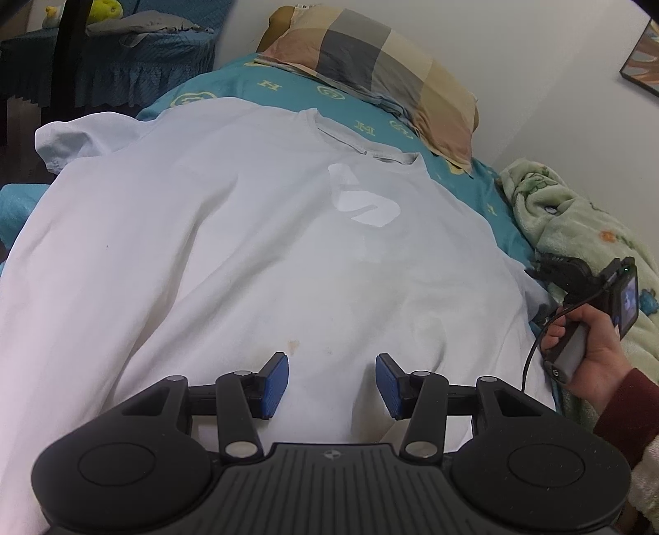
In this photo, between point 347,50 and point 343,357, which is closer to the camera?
point 343,357

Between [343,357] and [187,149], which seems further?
[187,149]

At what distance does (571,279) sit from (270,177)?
14.78 inches

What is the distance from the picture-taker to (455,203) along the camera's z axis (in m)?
0.451

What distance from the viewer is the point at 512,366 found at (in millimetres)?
253

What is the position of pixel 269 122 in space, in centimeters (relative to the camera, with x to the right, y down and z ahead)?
(-8.0, -20.1, 33.6)

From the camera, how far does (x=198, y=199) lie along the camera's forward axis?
0.660 ft

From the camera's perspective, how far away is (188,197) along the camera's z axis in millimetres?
198

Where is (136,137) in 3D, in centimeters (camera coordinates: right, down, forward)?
(-18.7, -14.0, 22.1)

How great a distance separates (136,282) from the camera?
5.65 inches

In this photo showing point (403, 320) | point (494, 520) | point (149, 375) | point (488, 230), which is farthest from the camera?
point (488, 230)

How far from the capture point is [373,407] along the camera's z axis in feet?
0.577

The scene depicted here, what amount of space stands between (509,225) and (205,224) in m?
0.713

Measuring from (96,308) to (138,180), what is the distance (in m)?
0.114

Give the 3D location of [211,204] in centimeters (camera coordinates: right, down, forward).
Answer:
(-9.1, -6.0, 21.0)

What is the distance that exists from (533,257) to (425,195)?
40.2cm

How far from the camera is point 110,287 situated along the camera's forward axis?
0.135m

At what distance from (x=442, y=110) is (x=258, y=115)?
0.761 meters

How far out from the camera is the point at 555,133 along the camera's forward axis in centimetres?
91.5

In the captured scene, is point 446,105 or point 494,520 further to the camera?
point 446,105

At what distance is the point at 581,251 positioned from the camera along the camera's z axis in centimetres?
44.7

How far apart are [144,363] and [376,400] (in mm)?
134

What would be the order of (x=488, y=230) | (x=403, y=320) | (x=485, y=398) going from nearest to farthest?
(x=485, y=398) → (x=403, y=320) → (x=488, y=230)
